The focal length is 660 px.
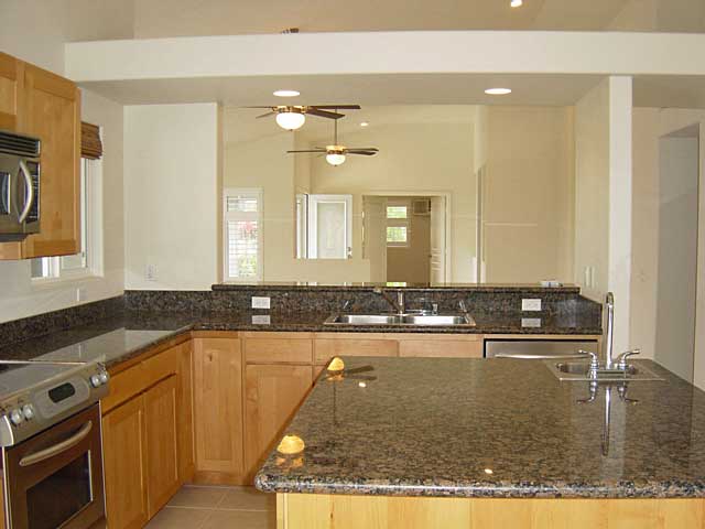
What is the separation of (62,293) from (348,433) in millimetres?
2362

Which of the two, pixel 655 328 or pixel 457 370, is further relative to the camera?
pixel 655 328

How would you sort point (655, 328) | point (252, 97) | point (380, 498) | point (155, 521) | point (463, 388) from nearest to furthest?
1. point (380, 498)
2. point (463, 388)
3. point (155, 521)
4. point (252, 97)
5. point (655, 328)

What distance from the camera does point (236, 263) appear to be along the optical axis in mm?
9523

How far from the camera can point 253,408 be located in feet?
11.9

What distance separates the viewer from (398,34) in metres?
3.36

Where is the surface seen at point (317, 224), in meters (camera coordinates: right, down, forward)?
(-0.55, -0.64, 10.51)

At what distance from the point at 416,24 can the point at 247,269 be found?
5038 mm

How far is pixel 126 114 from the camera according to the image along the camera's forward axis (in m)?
4.16

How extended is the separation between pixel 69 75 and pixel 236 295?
1579 mm

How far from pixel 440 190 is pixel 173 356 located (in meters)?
7.28

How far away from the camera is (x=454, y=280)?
10.3m

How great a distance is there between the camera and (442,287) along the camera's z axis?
13.6ft

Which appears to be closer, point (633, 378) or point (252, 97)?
point (633, 378)

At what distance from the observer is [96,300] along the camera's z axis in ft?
12.5

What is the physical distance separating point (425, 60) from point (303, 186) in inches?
263

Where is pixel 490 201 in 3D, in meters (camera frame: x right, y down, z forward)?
(1.40, -0.64, 6.68)

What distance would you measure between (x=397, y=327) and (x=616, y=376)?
147 cm

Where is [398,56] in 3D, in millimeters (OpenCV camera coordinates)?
(233, -1059, 3359)

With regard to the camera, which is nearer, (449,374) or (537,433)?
(537,433)

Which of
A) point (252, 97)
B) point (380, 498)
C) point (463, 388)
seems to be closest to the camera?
point (380, 498)

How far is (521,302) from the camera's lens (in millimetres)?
4090

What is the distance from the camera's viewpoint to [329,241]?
10672 millimetres
